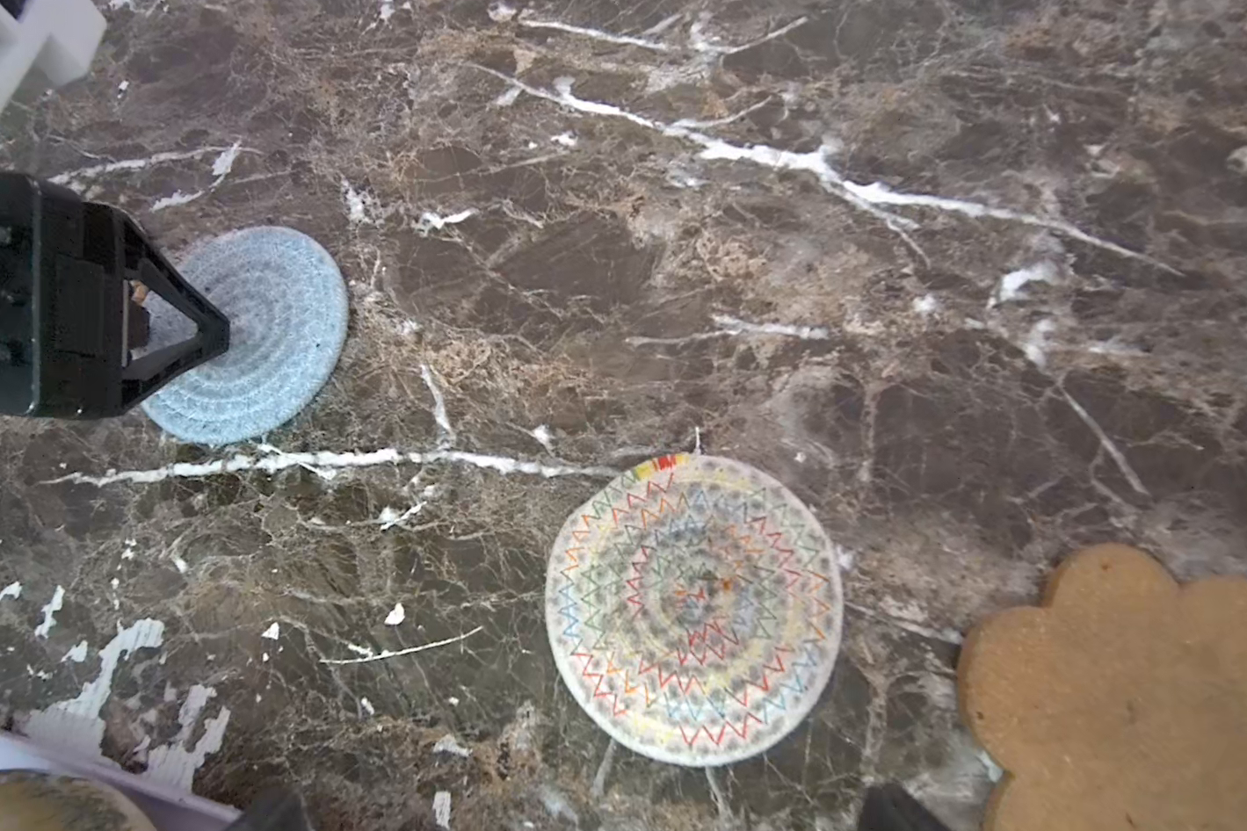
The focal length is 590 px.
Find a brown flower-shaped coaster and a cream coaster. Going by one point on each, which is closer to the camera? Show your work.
Brown flower-shaped coaster: pixel (1174, 756), depth ~ 18.6 cm
Cream coaster: pixel (695, 607), depth ~ 21.6 cm
Depths: 18.6 < 21.6
Answer: brown flower-shaped coaster
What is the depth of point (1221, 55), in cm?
25.7
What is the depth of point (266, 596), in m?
0.245
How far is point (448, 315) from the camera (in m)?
0.270
